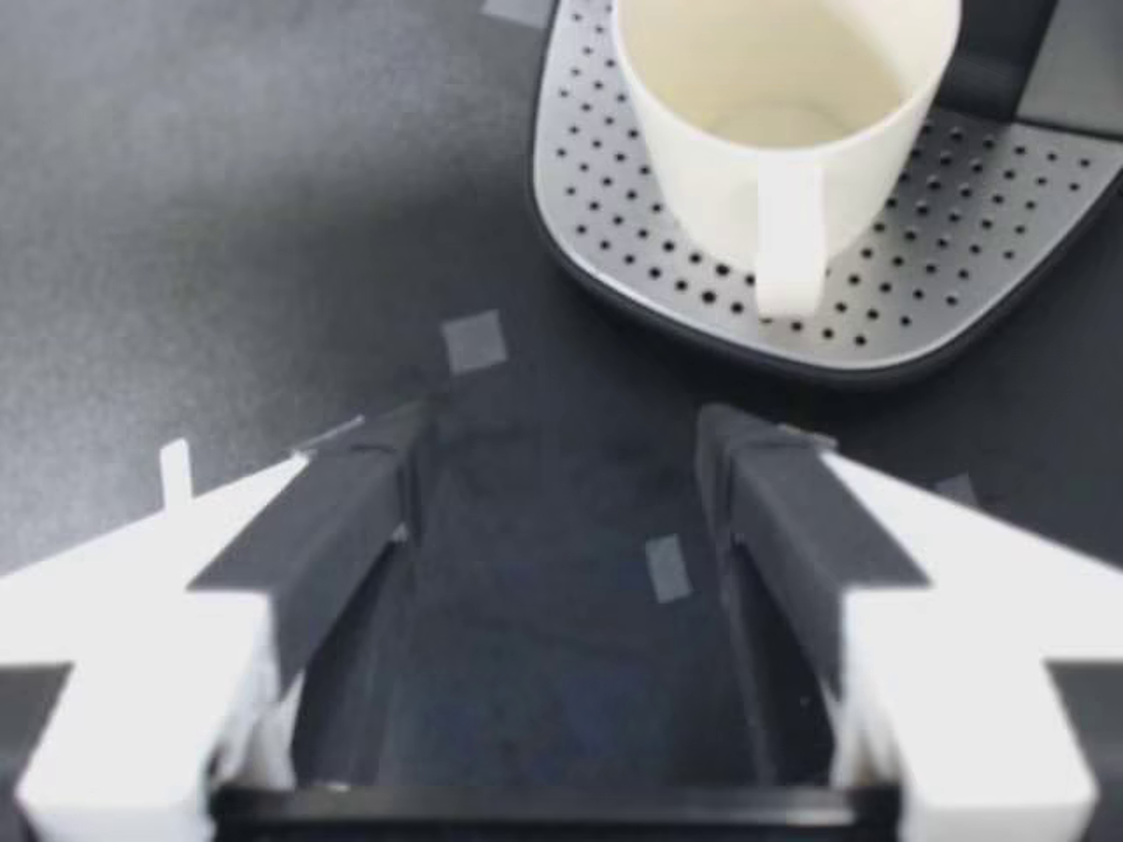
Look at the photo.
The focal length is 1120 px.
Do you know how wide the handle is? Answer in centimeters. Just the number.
1.5
